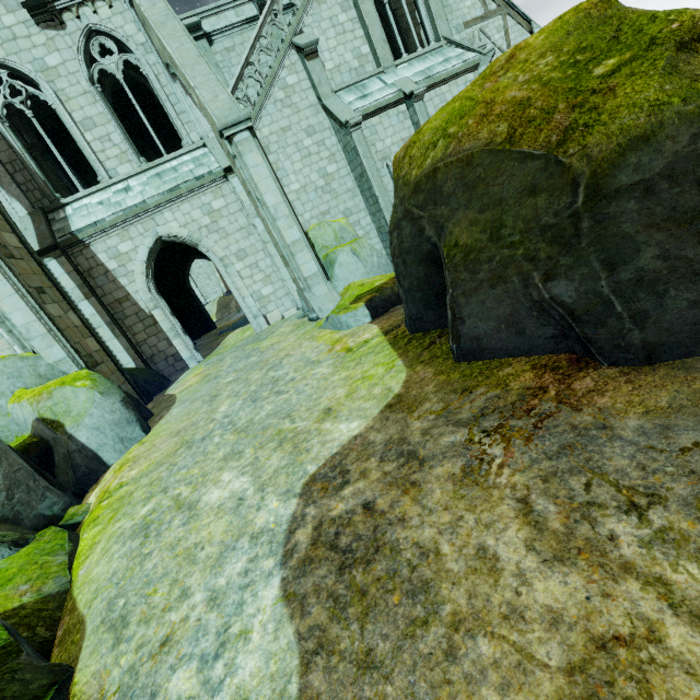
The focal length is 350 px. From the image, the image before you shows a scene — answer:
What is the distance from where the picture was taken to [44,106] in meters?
14.5

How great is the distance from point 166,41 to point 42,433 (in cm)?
1109

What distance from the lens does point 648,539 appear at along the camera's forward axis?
6.24ft

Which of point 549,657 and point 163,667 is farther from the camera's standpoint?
point 163,667

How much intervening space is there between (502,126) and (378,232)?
12.6 m

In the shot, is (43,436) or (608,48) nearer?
(608,48)

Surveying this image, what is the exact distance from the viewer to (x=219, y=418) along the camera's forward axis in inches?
273

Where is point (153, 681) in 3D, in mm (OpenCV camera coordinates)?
(-1411, 2386, 2516)

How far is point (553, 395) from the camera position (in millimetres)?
3225

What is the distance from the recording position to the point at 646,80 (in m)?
3.19

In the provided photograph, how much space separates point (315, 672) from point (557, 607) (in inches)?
56.0

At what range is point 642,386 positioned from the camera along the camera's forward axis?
9.34ft

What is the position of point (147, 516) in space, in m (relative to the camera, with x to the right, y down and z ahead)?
(-2.72, 2.24, 4.70)

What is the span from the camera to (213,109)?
370 inches

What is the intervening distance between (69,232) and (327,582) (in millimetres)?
14311

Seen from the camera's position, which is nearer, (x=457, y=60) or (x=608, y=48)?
(x=608, y=48)

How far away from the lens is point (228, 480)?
4566 mm

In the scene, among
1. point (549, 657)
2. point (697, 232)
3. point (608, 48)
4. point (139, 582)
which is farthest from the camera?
point (608, 48)

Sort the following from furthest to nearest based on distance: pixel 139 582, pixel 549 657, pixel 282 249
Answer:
pixel 282 249, pixel 139 582, pixel 549 657

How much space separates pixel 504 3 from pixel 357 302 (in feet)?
76.6

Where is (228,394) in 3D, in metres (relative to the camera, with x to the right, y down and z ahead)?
(-2.85, 1.04, 8.18)

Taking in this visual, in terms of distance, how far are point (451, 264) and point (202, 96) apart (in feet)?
30.8

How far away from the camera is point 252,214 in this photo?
13.4 metres
